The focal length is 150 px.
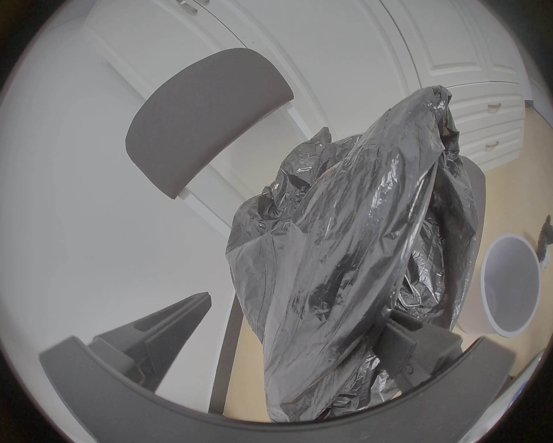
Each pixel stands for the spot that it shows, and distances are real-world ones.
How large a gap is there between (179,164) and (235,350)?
84.4 cm

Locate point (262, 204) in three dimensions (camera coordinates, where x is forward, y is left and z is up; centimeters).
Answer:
(30.3, 2.7, 3.7)

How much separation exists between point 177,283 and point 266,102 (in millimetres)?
700

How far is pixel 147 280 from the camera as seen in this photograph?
43.1 centimetres

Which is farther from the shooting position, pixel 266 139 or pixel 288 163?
pixel 266 139

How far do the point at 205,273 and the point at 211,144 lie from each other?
0.590 m

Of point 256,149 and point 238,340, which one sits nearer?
point 256,149

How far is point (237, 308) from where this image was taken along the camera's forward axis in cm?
71.0

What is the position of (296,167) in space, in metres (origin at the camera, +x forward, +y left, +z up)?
(0.265, -0.037, 0.100)

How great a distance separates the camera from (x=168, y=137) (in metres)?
0.228

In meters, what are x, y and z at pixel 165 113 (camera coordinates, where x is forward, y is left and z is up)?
(0.210, 0.219, 0.215)

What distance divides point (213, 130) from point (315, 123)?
0.313 meters

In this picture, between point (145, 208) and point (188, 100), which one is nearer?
point (188, 100)

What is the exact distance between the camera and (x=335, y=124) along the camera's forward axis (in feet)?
1.297

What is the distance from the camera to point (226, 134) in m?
0.276

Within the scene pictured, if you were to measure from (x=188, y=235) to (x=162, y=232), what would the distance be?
124 millimetres

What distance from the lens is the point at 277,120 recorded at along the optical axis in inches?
16.15

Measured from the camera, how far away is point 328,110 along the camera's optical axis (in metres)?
0.366

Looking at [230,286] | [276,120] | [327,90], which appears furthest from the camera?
[230,286]

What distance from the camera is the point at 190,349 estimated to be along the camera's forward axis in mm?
444

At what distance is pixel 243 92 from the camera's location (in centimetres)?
25.3

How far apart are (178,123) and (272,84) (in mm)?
223

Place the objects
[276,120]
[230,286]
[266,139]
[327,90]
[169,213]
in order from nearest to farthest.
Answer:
[327,90] < [276,120] < [266,139] < [169,213] < [230,286]
